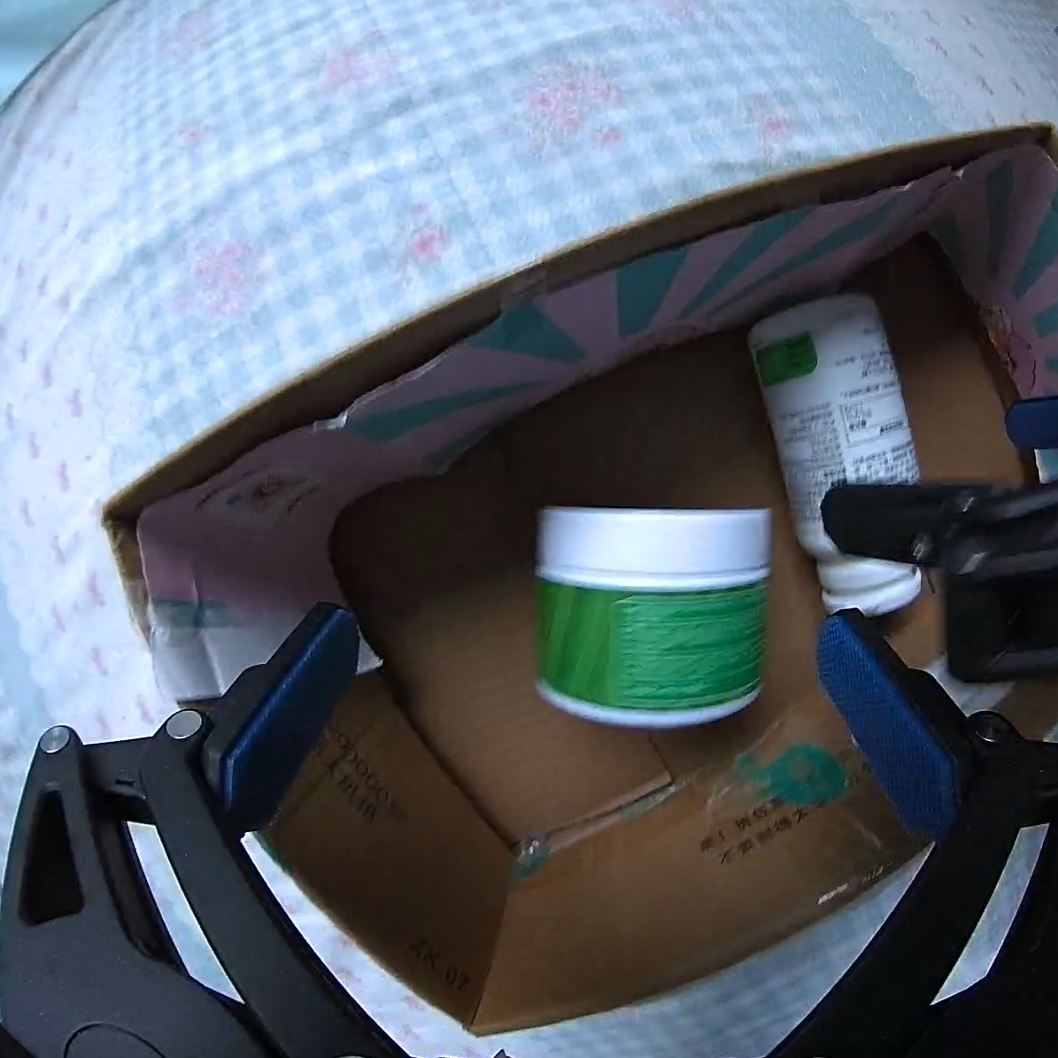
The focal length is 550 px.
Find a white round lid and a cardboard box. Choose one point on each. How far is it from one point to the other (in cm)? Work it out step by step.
White round lid: at (577, 538), depth ≈ 13.7 cm
Cardboard box: at (537, 866), depth ≈ 17.0 cm
Offset in the image plane ≈ 14.1 cm
Depth offset = 17.0 − 13.7 = 3.3 cm
Straight-line distance = √(offset in the image plane² + depth offset²) = √(14.1² + 3.3²) = 14.5 cm
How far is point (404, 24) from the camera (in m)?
0.212
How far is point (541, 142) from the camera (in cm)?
20.9
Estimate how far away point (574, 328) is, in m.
0.131
